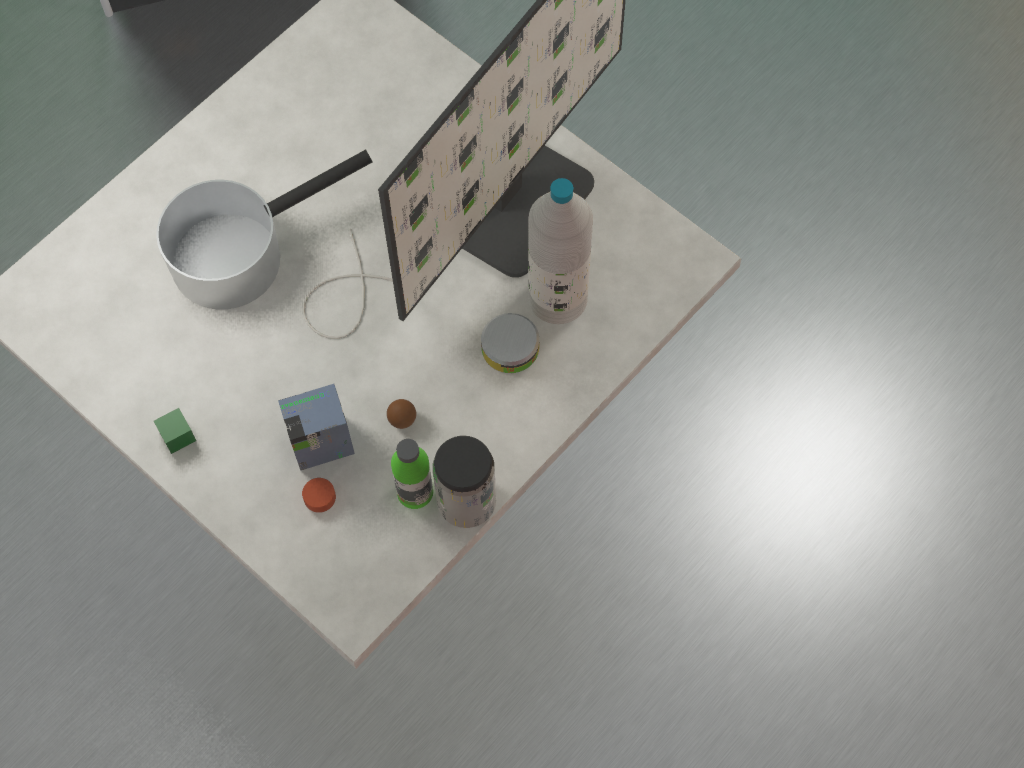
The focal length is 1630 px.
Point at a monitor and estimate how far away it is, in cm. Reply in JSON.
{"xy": [497, 148], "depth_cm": 228.1}
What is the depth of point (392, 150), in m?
2.539
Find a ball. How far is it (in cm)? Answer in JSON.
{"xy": [401, 413], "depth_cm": 230.6}
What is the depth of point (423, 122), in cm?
256.0
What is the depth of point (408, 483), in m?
2.200
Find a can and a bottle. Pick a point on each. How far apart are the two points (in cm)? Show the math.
Can: pixel (510, 343), depth ≈ 235.8 cm
Bottle: pixel (559, 254), depth ≈ 221.8 cm
Gap across the image ≈ 13.5 cm
Depth gap = 235.8 − 221.8 = 14.0 cm
Straight-line distance = √(gap across the image² + depth gap²) = √(13.5² + 14.0²) = 19.4 cm
